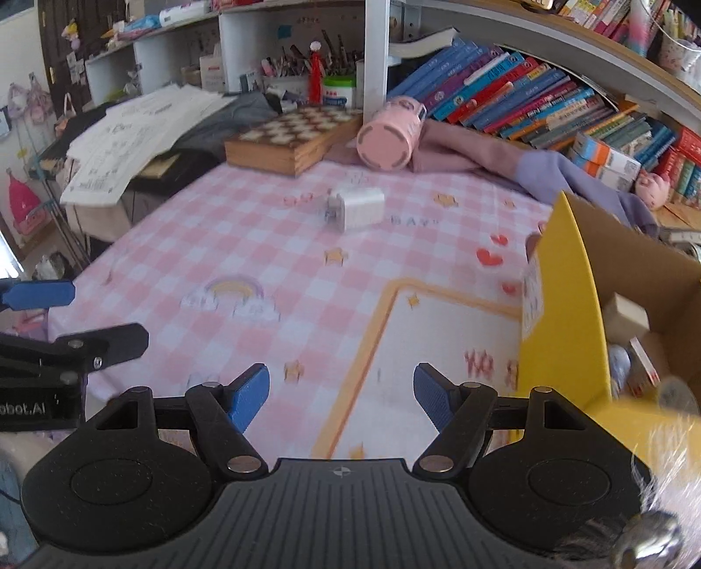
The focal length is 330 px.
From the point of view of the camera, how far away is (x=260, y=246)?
363 millimetres

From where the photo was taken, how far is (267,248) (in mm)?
359

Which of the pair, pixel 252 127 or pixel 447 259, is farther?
pixel 252 127

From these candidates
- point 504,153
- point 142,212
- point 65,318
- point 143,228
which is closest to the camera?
point 65,318

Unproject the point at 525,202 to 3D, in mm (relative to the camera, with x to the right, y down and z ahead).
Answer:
(299, -144, 455)

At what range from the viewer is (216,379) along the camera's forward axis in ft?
0.81

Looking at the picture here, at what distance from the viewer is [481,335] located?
279mm

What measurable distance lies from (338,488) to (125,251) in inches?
16.99

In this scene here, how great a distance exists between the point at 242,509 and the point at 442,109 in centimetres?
71.6

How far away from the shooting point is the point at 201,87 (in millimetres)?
794

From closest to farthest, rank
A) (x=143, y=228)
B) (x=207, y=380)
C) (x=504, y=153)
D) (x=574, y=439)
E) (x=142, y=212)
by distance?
(x=574, y=439)
(x=207, y=380)
(x=143, y=228)
(x=504, y=153)
(x=142, y=212)

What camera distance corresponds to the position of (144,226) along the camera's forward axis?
398mm

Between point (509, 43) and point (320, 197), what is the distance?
0.62 metres

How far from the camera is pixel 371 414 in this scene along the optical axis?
0.23 m

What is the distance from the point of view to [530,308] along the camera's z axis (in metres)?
0.27

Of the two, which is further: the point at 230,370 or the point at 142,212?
the point at 142,212

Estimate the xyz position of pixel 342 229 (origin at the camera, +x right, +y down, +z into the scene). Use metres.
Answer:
(0.003, -0.073, 0.378)

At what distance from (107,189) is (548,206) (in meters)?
0.80

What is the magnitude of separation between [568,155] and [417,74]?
34.9cm

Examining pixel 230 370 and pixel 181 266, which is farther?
pixel 181 266

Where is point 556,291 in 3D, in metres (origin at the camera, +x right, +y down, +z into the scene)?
(0.168, 0.000, 0.214)

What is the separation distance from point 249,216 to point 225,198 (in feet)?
0.23

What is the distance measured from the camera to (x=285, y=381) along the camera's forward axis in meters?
0.25
